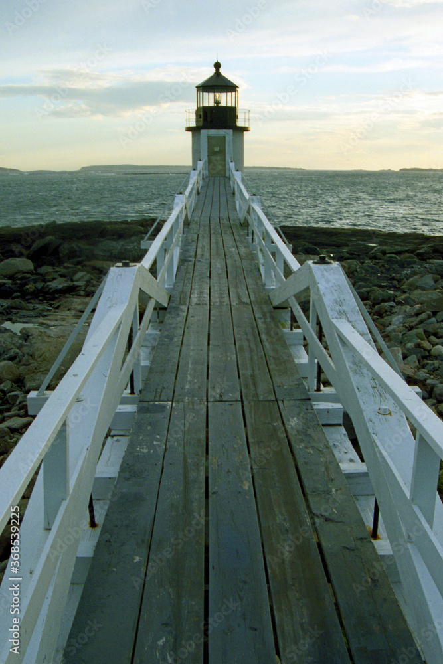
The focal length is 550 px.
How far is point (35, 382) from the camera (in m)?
7.098
